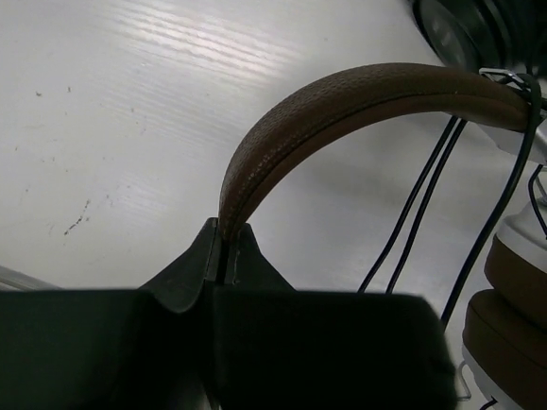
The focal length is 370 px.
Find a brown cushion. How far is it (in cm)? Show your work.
Location: (521, 282)
Endpoints: (507, 299), (534, 266)
Apparent size = √((534 − 507)² + (299 − 266)²) = 43 px
Physical size ≈ 1.8 cm
Distance from the camera = focal length × physical size / apparent size = 370 × 1.8 / 43 = 15.5 cm
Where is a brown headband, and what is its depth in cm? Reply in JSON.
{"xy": [349, 100], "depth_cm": 10.6}
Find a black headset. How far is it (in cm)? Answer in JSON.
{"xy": [476, 13], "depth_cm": 18.7}
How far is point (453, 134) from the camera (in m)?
0.253
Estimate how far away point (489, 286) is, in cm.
28.4
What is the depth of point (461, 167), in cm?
26.3
